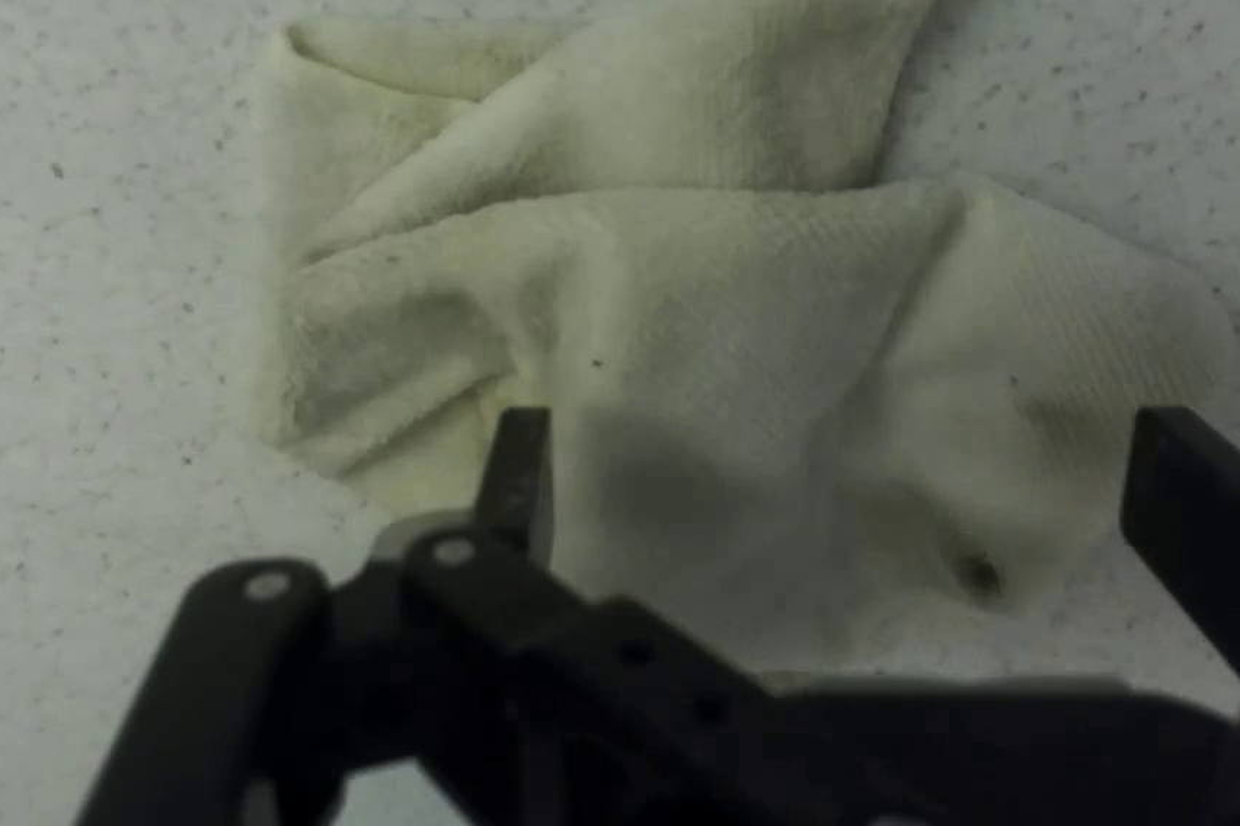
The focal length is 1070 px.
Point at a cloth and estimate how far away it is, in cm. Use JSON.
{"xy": [839, 358], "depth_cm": 19.1}
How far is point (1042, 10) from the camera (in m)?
0.194
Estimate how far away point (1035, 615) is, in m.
0.255
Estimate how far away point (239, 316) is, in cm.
22.2
